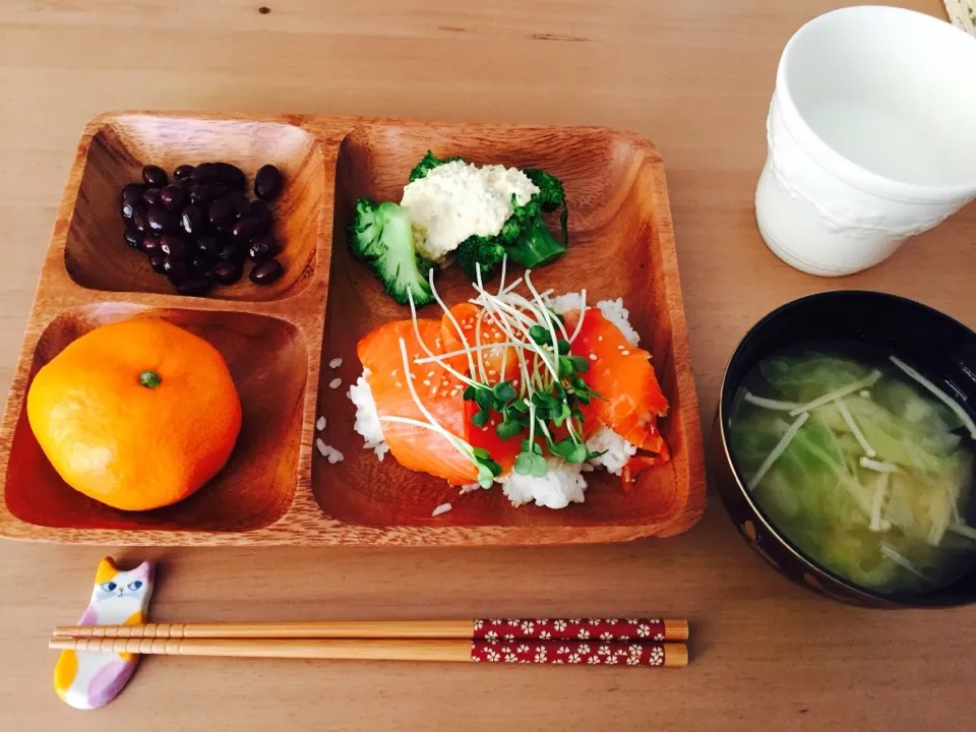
Question: Find the distance between the salmon sashimi slice at <428, 392> and the camera. [centimetres]
Answer: About 36.2 cm.

Question: Depth reading at the wooden chopstick at <404, 648>? [centimetres]
Answer: About 33.2 cm.

Question: Please compare the pile of black beans and the ceramic cat figurine and say which is nearer to the camera.
Answer: The ceramic cat figurine.

Question: The spot at <148, 138> or the spot at <220, 556>, which one's closer?
Answer: The spot at <220, 556>.

Question: Determine whether the spot at <821, 270> is positioned at a distance of less than 90 cm from the camera. Return a boolean.
Answer: True

Question: Say the depth of the spot at <968, 413>. [centimetres]
Answer: About 33.9 cm.

Question: Find the distance between the ceramic cat figurine at <105, 610> and the pile of black beans at <204, 224>. [centimetres]
Answer: About 15.5 cm.

